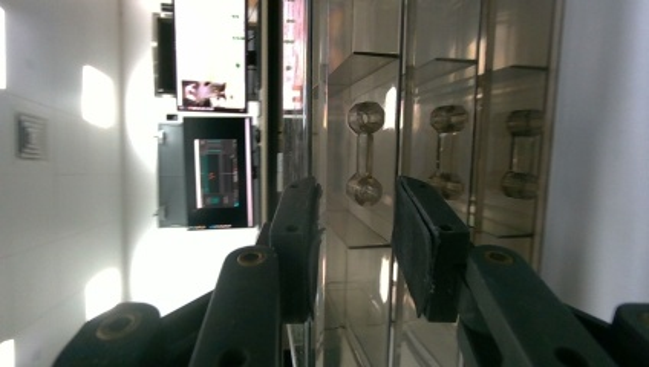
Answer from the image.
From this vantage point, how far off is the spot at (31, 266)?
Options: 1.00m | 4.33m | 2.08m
2.08m
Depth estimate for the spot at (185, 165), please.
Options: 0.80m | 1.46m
1.46m
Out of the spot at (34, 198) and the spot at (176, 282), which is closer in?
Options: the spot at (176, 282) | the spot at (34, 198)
the spot at (34, 198)
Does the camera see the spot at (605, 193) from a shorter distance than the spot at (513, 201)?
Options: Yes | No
Yes
